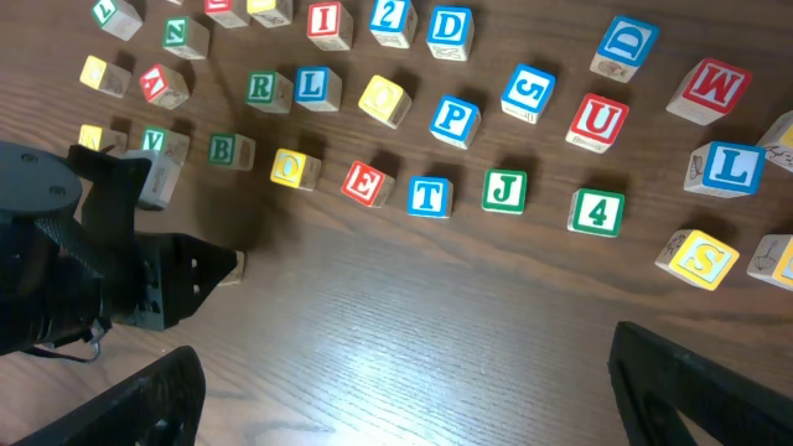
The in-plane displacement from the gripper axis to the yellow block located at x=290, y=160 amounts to 90 mm left and 26 mm down.
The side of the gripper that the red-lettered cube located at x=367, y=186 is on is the left.
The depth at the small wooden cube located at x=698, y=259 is 259 mm.
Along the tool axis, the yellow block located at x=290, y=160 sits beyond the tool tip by 267 mm.
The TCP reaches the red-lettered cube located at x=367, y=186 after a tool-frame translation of 22 mm left, 39 mm down and 238 mm forward.
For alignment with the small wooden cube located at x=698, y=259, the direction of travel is right.
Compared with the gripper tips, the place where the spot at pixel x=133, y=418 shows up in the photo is lower.
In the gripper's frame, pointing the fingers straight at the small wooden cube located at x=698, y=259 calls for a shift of 198 mm right and 59 mm down.
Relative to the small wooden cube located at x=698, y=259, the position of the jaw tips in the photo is lower.
